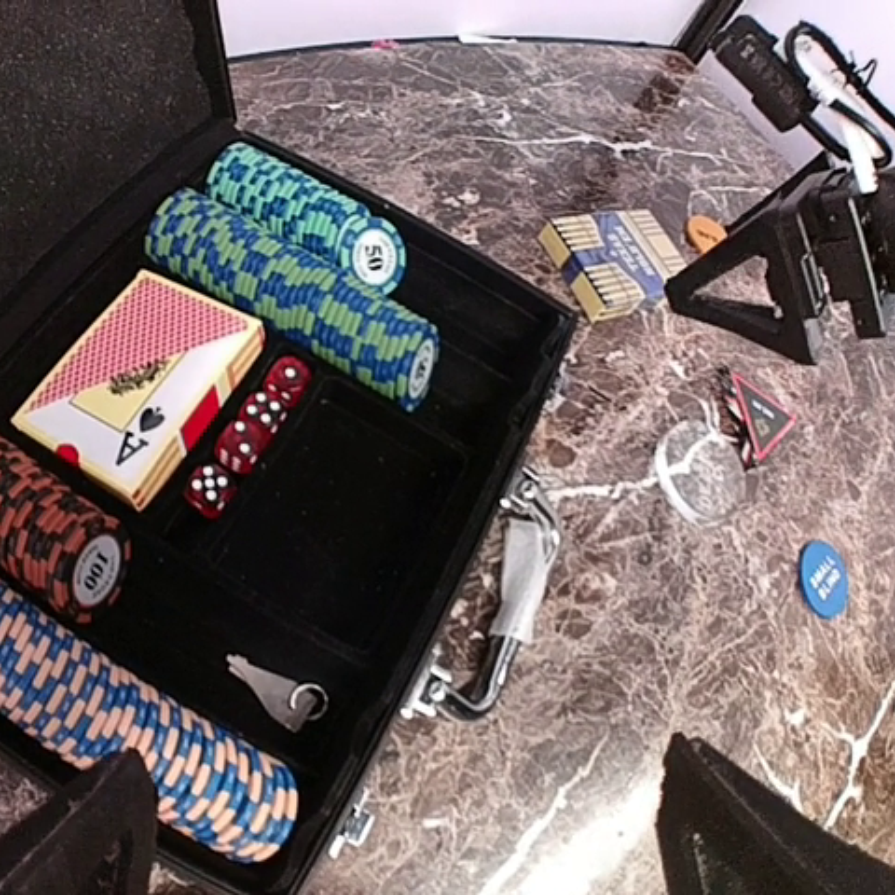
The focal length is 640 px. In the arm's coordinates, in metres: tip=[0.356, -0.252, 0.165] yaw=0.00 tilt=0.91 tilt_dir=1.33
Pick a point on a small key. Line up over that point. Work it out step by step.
Small key: at (293, 703)
Spot straight below the gripper: (299, 762)
Error right in the image ≈ 0.000 m
Error up in the image ≈ 0.022 m
Image right, in the arm's axes = (cos(yaw), sin(yaw)) = (cos(0.00), sin(0.00)) = (1.000, 0.000)
Image up, in the arm's axes = (-sin(yaw), cos(yaw)) = (0.000, 1.000)
Move = error right × image right + error up × image up = 0.000 × (1.000, 0.000) + 0.022 × (0.000, 1.000) = (0.000, 0.022) m
New position = tip + move = (0.356, -0.252) + (0.000, 0.022) = (0.356, -0.230) m
Distance to move = √(0.000² + 0.022²) = 0.022 m
Lined up before moving (within 0.02 m)? 0.022 ≥ 0.02, so no
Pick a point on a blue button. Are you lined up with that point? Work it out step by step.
Blue button: at (825, 573)
Spot straight below the gripper: (299, 762)
Error right in the image ≈ 0.314 m
Error up in the image ≈ 0.080 m
Image right, in the arm's axes = (cos(yaw), sin(yaw)) = (cos(0.00), sin(0.00)) = (1.000, 0.000)
Image up, in the arm's axes = (-sin(yaw), cos(yaw)) = (0.000, 1.000)
Move = error right × image right + error up × image up = 0.314 × (1.000, 0.000) + 0.080 × (0.000, 1.000) = (0.314, 0.080) m
New position = tip + move = (0.356, -0.252) + (0.314, 0.080) = (0.670, -0.172) m
Distance to move = √(0.314² + 0.080²) = 0.324 m
Lined up (within 0.02 m)? 0.324 ≥ 0.02, so no
